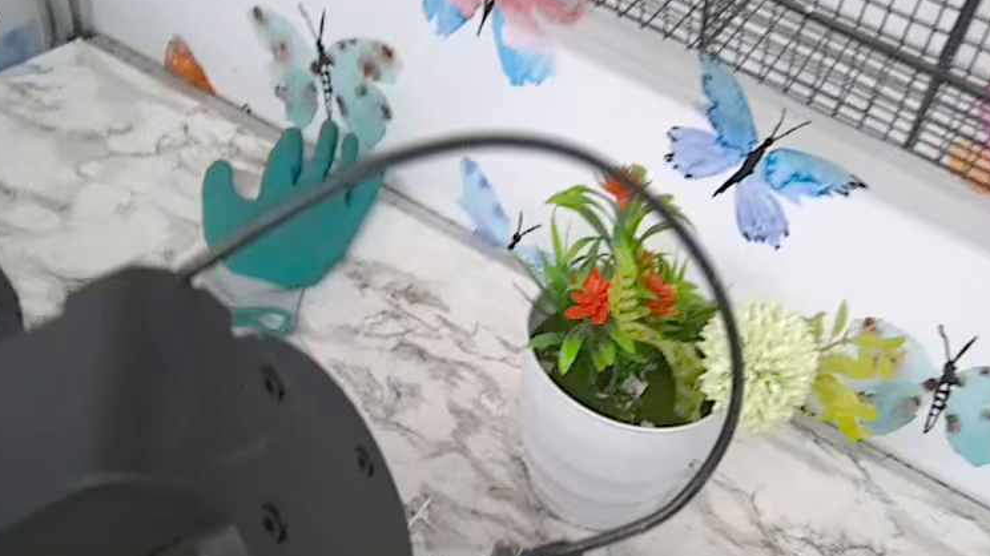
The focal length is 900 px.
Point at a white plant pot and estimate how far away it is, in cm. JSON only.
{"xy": [608, 468], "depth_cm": 50.0}
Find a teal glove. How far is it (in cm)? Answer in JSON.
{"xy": [298, 253], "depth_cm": 65.6}
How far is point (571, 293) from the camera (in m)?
0.468
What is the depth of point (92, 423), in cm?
12.1
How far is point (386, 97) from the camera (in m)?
0.728
